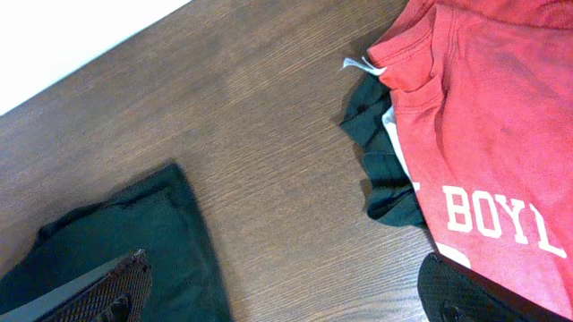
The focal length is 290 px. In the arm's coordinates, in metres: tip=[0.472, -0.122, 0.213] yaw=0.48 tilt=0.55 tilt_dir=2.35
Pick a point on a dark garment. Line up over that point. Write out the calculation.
Dark garment: at (395, 209)
Where the gripper would land: (321, 213)
Offset right in the picture ≈ 0.073 m
Offset up in the picture ≈ 0.007 m
Picture right, in the arm's axes = (cos(yaw), sin(yaw)) = (cos(0.48), sin(0.48)) = (0.887, 0.462)
Picture up, in the arm's axes = (-sin(yaw), cos(yaw)) = (-0.462, 0.887)
Move = offset right × picture right + offset up × picture up = 0.073 × (0.887, 0.462) + 0.007 × (-0.462, 0.887) = (0.062, 0.040) m
New position = tip + move = (0.472, -0.122) + (0.062, 0.040) = (0.534, -0.082) m
Length of the move = √(0.062² + 0.040²) = 0.074 m
Lined up before moving (within 0.02 m)? 0.074 ≥ 0.02, so no
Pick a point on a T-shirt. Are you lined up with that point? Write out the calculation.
T-shirt: at (486, 142)
Where the gripper would land: (321, 213)
Offset right in the picture ≈ 0.153 m
Offset up in the picture ≈ 0.069 m
Picture right, in the arm's axes = (cos(yaw), sin(yaw)) = (cos(0.48), sin(0.48)) = (0.887, 0.462)
Picture up, in the arm's axes = (-sin(yaw), cos(yaw)) = (-0.462, 0.887)
Move = offset right × picture right + offset up × picture up = 0.153 × (0.887, 0.462) + 0.069 × (-0.462, 0.887) = (0.104, 0.132) m
New position = tip + move = (0.472, -0.122) + (0.104, 0.132) = (0.576, 0.010) m
Length of the move = √(0.104² + 0.132²) = 0.168 m
Lined up (within 0.02 m)? 0.168 ≥ 0.02, so no
